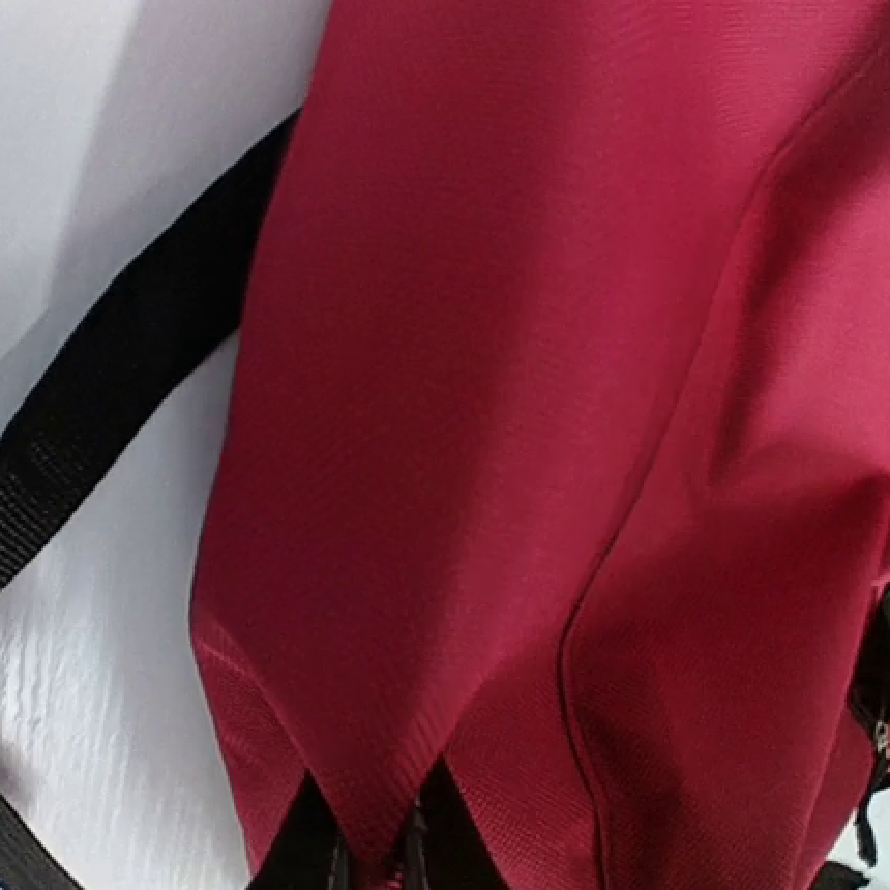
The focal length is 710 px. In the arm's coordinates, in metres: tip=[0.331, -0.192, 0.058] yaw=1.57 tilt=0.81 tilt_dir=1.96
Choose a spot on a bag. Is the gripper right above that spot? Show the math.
Bag: pixel (611, 321)
Where the gripper would land: (200, 621)
Gap right in the picture ≈ 0.059 m
Gap up in the picture ≈ 0.058 m
Picture right, in the arm's axes = (cos(yaw), sin(yaw)) = (cos(1.57), sin(1.57)) = (0.001, 1.000)
Picture up, in the arm's axes = (-sin(yaw), cos(yaw)) = (-1.000, 0.001)
Move = gap right · picture right + gap up · picture up = 0.059 · (0.001, 1.000) + 0.058 · (-1.000, 0.001) = (-0.058, 0.059) m
Goal = tip + move = (0.331, -0.192) + (-0.058, 0.059) = (0.273, -0.133) m
Length of the move = √((-0.058)² + 0.059²) = 0.083 m
Lined up (within 0.02 m)? 0.083 ≥ 0.02, so no
